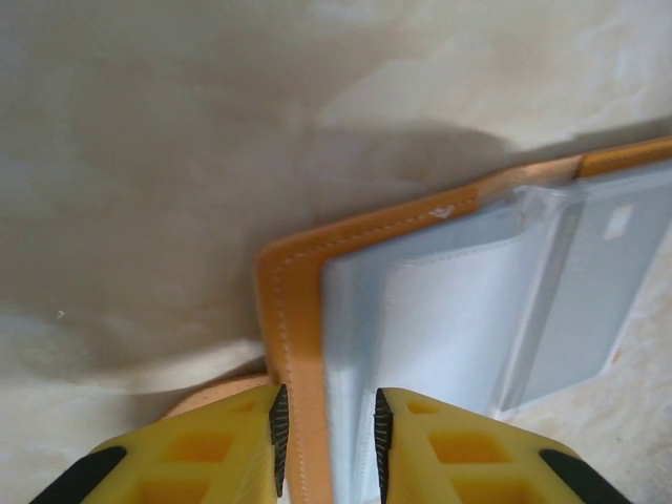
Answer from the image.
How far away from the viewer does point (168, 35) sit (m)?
0.067
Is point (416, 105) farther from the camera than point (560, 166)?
no
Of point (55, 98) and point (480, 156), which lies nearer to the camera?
point (55, 98)
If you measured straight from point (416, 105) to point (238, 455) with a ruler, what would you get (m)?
0.078
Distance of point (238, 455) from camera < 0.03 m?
no
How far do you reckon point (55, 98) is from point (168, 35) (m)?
0.021
